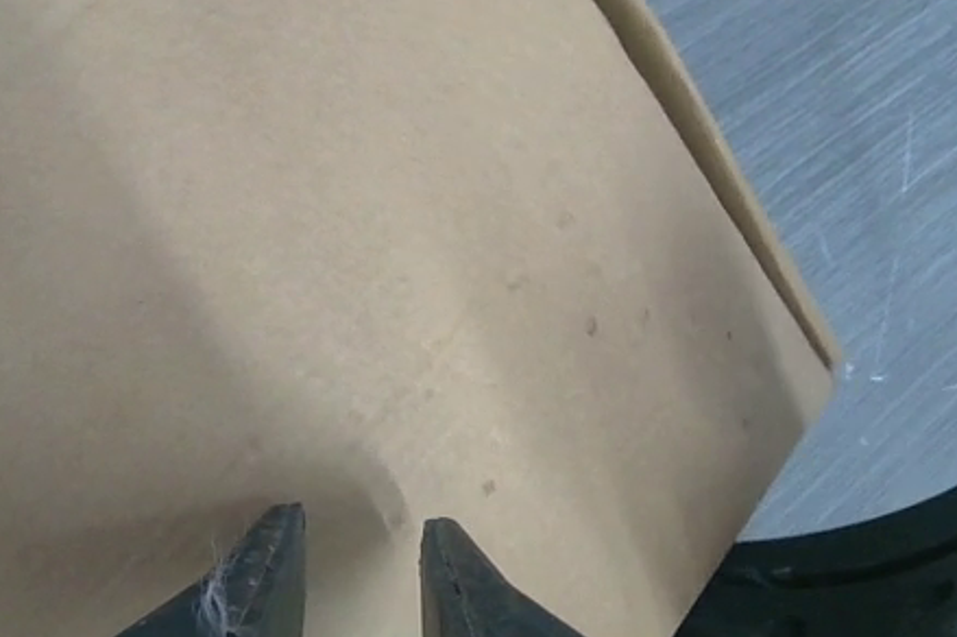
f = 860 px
Q1. Tell me the sideways offset of the box near (338,206) relative to the end effector. Measure in m.
A1. left 0.003

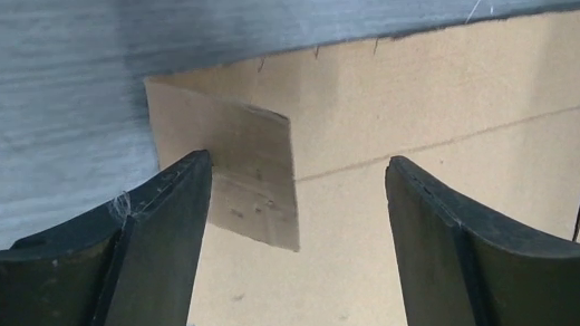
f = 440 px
Q2. Tell me the sideways offset of the box near (529,112) relative to the end effector. Measure in m.
A2. right 0.127

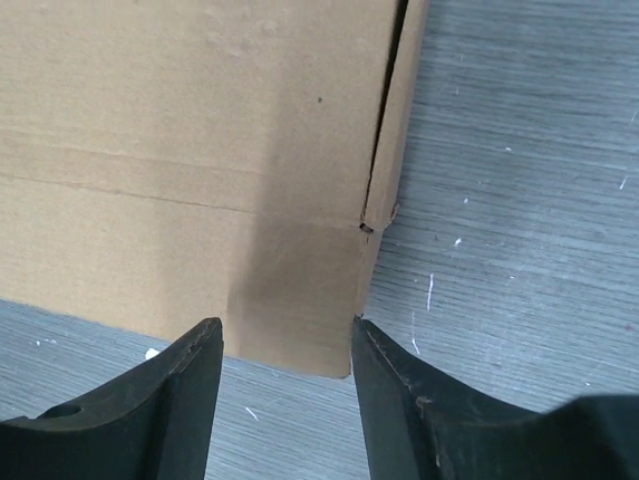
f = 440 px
Q3. Tell me the sideways offset of the box near (160,164) relative to the end effector. Measure in m.
A3. left 0.038

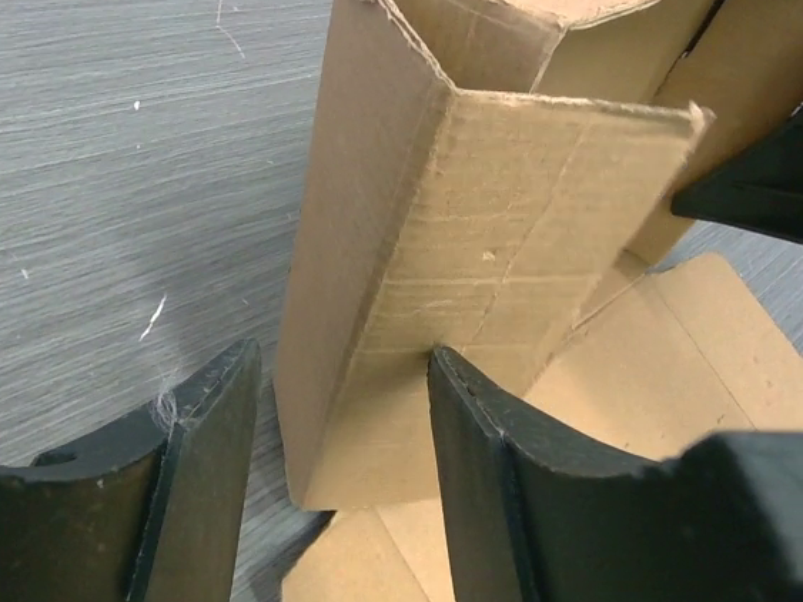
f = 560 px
Q4. Tell me the sideways offset of the box near (509,120) relative to the end effector. Measure in m.
A4. right 0.030

